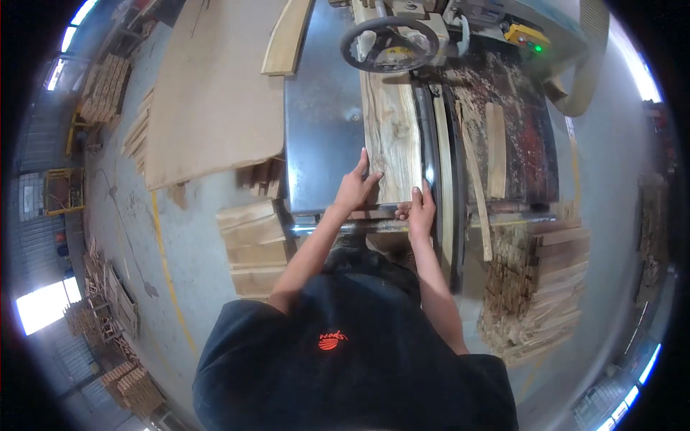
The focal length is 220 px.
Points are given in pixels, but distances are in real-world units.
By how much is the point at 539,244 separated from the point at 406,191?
2.437 feet

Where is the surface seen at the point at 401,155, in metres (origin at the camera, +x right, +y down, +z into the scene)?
(0.146, -0.162, 0.526)

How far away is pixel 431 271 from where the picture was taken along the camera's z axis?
0.44 m

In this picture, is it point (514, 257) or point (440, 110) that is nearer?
point (440, 110)

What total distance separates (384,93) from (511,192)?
0.46 meters

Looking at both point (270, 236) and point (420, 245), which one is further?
point (270, 236)

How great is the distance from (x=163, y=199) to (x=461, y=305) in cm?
264.0

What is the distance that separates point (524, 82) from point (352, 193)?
701 millimetres

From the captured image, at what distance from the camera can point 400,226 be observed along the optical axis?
24.11 inches

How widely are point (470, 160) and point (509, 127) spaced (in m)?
0.19

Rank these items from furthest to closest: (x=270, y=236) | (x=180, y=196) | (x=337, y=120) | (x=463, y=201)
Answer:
(x=180, y=196), (x=270, y=236), (x=337, y=120), (x=463, y=201)

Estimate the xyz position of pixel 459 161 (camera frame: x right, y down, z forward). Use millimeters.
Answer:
(289, -146, 485)

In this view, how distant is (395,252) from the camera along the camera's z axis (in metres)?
1.38

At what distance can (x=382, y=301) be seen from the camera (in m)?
0.35

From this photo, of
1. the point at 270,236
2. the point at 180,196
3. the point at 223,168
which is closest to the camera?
the point at 223,168

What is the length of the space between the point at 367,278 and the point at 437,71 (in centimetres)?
57.3

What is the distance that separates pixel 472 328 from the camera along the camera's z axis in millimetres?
1263

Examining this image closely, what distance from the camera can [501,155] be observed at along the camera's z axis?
47.4cm

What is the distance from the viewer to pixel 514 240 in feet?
2.95

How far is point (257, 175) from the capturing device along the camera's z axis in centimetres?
130.1

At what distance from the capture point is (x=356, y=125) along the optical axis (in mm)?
557

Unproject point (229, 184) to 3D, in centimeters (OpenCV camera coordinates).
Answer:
(-88.0, -27.2, 153.0)

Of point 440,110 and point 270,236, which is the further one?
point 270,236
